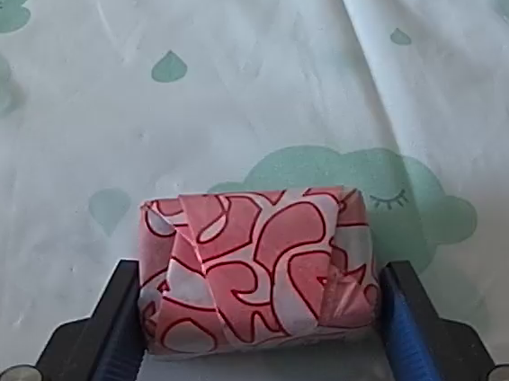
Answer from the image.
In the real world, the longest dimension of the pink patterned roll at (236, 270) is about five centimetres.
The real-world width of the pink patterned roll at (236, 270) is close to three centimetres.
The distance from the camera to the pink patterned roll at (236, 270) is ten centimetres.
